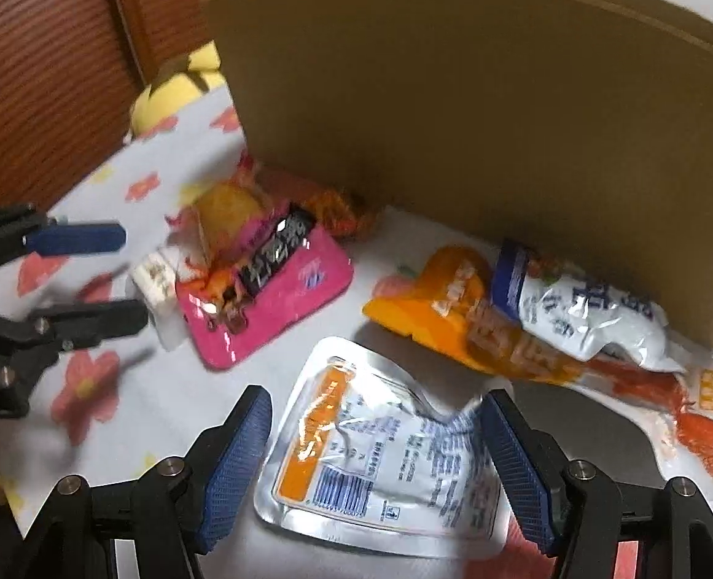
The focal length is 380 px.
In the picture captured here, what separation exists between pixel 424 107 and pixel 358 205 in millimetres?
57

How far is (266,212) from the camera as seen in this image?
0.565 ft

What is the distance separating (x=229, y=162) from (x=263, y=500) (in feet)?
0.75

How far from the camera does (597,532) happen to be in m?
0.05

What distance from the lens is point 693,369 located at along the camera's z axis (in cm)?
11.7

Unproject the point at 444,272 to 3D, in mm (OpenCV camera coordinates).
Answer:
(38, -8, 161)

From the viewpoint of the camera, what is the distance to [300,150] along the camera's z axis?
0.21 metres

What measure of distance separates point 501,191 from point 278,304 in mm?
109

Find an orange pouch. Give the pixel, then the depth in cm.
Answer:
(448, 293), 15.0 cm

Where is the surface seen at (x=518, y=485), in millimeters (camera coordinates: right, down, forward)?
(40, 49, 79)

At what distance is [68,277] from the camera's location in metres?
0.21

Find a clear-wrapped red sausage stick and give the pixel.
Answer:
(669, 397)

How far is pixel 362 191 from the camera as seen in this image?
0.676ft

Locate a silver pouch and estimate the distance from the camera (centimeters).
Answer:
(386, 452), 11.3 centimeters

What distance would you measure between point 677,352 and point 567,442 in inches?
2.67

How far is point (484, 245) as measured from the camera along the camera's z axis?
177 mm

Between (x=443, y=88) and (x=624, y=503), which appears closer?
(x=624, y=503)

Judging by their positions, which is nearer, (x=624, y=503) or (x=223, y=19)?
(x=624, y=503)

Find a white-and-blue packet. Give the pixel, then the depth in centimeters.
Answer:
[589, 317], 11.2 centimeters

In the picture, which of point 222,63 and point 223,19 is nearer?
point 223,19

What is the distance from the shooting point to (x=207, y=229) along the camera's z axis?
0.17 meters
